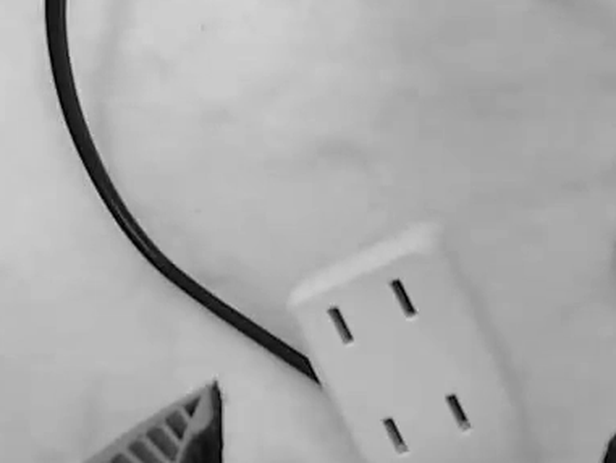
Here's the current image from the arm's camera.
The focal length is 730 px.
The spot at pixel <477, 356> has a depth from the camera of 12.7 centimetres.
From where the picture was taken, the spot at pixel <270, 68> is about 14.6 centimetres away.
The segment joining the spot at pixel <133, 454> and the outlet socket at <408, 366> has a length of 5.1 centimetres.
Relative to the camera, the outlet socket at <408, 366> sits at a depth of 12.9 centimetres.
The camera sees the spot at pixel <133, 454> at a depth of 10.4 centimetres.
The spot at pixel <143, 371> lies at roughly 15.7 centimetres from the camera.
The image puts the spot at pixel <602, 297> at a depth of 13.9 centimetres.
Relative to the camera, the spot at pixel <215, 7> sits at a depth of 14.7 centimetres.
